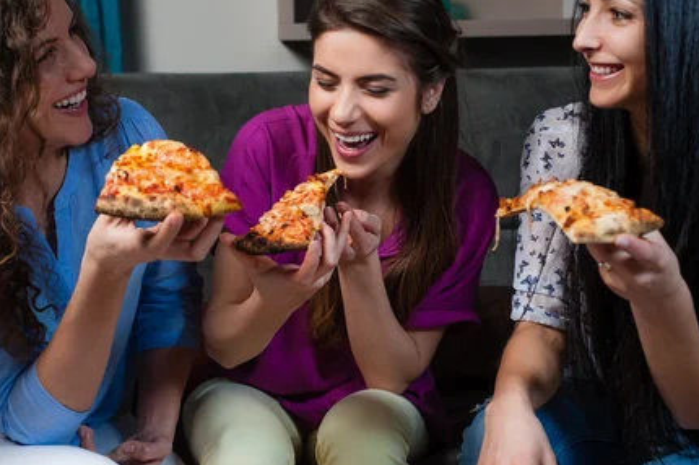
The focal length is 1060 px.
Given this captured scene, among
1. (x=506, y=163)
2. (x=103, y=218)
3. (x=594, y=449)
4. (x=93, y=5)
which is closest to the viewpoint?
(x=103, y=218)

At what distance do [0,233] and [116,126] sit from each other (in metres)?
0.32

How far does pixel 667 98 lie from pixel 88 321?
0.85 meters

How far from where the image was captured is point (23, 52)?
4.83 feet

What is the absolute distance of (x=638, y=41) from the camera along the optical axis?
1515 mm

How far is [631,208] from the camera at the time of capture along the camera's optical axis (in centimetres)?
130

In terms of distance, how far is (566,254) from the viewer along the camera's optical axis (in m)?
1.68

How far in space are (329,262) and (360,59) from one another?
400 millimetres

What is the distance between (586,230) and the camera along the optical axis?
49.6 inches

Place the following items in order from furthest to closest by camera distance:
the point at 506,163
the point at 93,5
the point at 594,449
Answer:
the point at 93,5, the point at 506,163, the point at 594,449

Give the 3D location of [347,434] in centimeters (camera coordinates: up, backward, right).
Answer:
(-32, -167, 0)

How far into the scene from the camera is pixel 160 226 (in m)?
1.34

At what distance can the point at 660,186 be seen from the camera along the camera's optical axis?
1522 mm

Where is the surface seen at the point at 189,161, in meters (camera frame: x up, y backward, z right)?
(0.10, -1.47, -0.22)

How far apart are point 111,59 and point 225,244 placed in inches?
65.3

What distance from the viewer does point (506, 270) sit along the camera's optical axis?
2558 millimetres

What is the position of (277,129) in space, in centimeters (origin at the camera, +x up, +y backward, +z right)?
(19, -191, -13)

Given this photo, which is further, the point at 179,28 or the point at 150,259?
the point at 179,28

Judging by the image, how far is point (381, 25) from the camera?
176 centimetres

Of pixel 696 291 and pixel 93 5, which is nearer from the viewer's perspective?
pixel 696 291

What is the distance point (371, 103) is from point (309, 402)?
0.52m

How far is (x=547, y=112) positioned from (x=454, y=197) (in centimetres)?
22

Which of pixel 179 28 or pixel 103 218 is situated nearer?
pixel 103 218
